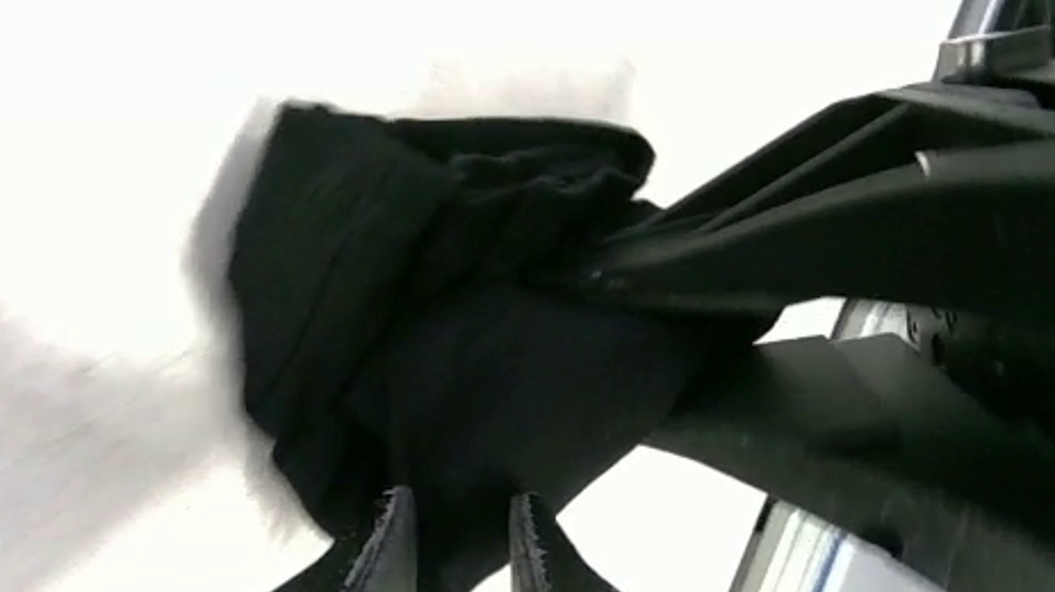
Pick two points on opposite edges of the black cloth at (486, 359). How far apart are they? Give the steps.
Actual span ≈ 8.6 cm
Edge pixels: (242, 345), (699, 373)
Apparent span = √((699 − 242)² + (373 − 345)²) = 458 px
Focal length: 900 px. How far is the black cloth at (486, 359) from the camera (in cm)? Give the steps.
Distance = focal length × actual span ÷ apparent span = 900 × 8.6 ÷ 458 = 16.9 cm
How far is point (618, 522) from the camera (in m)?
0.278
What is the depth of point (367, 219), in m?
0.154
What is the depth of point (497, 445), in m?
0.152
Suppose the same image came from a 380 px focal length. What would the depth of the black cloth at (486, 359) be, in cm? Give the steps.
Distance = focal length × actual span ÷ apparent span = 380 × 8.6 ÷ 458 = 7.1 cm
